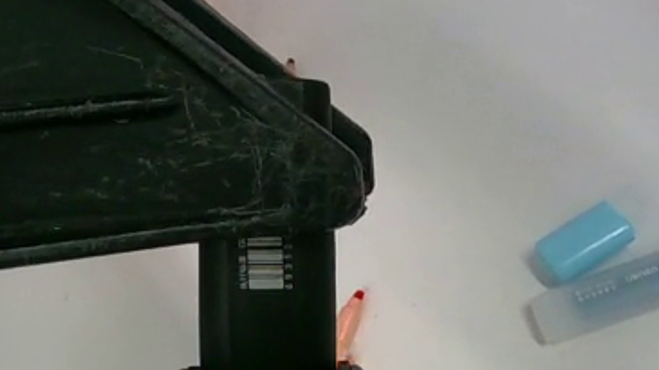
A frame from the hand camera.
Taking depth into account, what's the distance between the blue cap at x=594, y=235 and the light blue marker at x=647, y=284? Use m. Leave out the unit.
0.031
Please tell me the depth of the light blue marker as seen from the camera. Use m. Leave out the unit.
0.311
What is the distance between the camera and the blue cap? Use m. Leave out the unit.
0.322
Tell me if the blue cap would slide into a 0.01 meters opening without touching the sides. Yes or no?
No
How long is the blue cap in reality? Use m. Leave out the unit.
0.042
